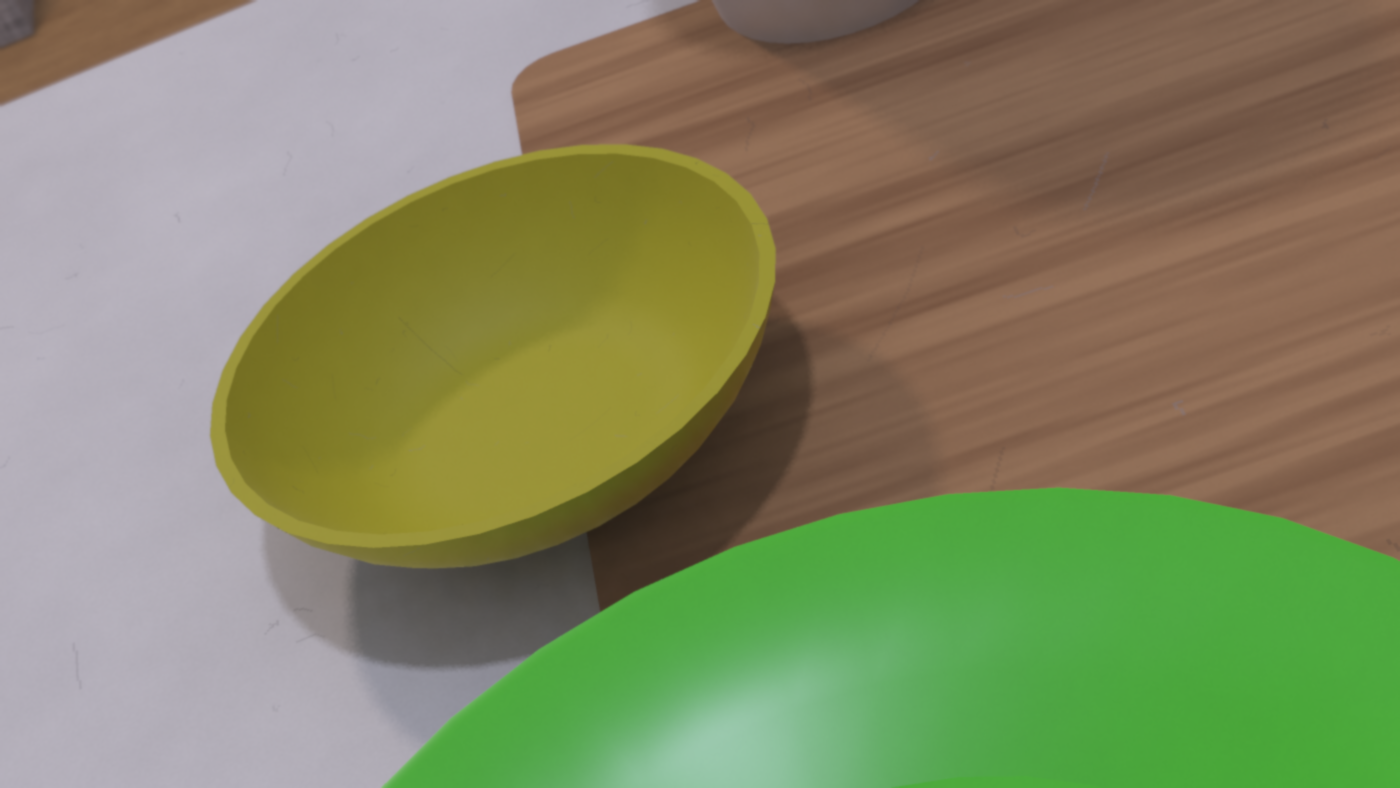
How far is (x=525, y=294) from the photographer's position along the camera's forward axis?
434 millimetres

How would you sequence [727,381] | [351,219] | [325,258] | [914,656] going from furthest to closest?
[351,219]
[325,258]
[727,381]
[914,656]

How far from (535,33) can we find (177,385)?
133mm

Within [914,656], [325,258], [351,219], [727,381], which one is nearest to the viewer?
[914,656]

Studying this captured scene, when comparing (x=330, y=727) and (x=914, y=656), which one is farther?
(x=330, y=727)

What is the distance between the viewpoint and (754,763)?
325 millimetres

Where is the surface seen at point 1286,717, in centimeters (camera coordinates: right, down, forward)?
(8.2, 4.5, 29.9)

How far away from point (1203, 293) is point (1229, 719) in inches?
4.17

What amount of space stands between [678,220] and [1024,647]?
0.131 metres

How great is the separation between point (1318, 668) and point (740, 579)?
90 millimetres

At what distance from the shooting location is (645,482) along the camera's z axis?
36.1cm

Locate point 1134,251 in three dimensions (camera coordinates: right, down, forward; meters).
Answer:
(0.081, -0.027, 0.400)

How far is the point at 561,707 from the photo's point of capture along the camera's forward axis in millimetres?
333

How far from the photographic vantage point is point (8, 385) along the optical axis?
0.485 metres

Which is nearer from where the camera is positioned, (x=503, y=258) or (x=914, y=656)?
(x=914, y=656)

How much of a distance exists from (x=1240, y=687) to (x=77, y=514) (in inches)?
9.69

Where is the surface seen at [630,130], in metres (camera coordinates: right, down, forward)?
(-0.016, -0.060, 0.484)

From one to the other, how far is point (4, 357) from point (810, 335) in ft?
0.656

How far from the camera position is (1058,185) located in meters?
0.422

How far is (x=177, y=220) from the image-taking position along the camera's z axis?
517mm

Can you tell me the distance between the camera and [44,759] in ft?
1.272

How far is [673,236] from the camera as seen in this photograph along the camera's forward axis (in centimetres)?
41.9
